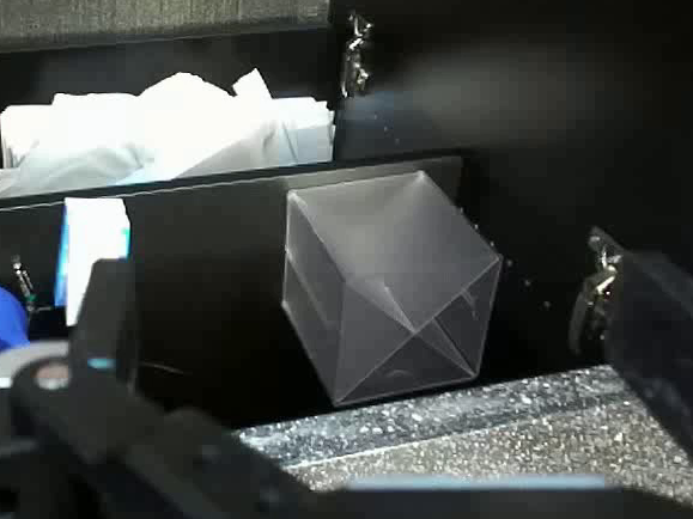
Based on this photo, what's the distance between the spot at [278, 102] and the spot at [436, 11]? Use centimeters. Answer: around 28.1 cm
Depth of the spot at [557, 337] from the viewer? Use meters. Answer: around 0.771 m
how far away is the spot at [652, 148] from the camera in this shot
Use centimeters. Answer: around 64.9 cm
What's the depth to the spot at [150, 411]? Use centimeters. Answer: around 10.4 cm
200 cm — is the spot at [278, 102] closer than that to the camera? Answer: yep
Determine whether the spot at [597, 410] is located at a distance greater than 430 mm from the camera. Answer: yep
